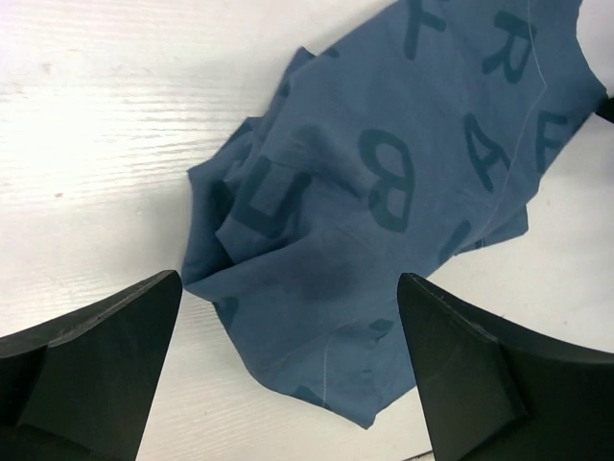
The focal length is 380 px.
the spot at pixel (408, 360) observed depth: 32.3 centimetres.
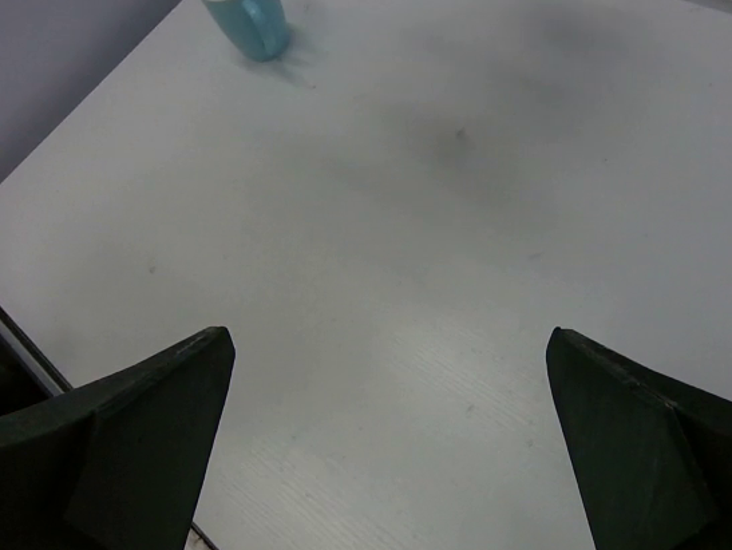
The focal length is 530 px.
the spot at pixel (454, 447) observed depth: 42.1 centimetres.
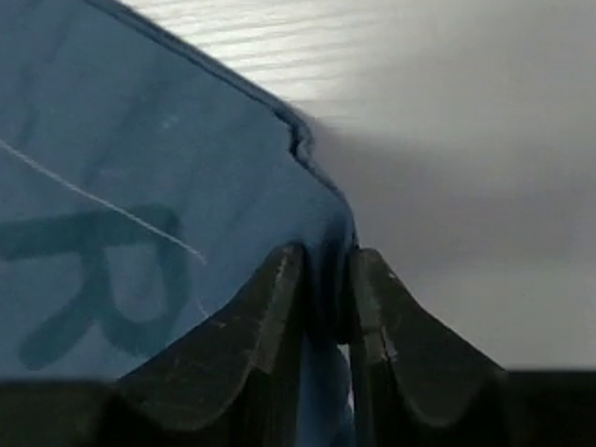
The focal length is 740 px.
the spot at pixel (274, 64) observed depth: 19.7 centimetres.
